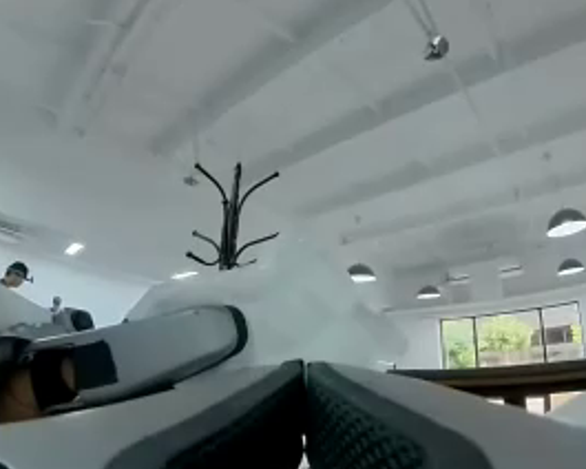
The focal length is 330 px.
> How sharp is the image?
Soft and slightly blurry
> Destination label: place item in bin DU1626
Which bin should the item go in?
DU1626
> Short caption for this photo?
Upward view of a room from a gripper
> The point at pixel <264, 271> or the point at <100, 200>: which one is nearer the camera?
point at pixel <264, 271>
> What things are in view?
Gripper fingers, coat rack, pendant lamps, ceiling beams, window
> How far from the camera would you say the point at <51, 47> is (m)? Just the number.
2.83
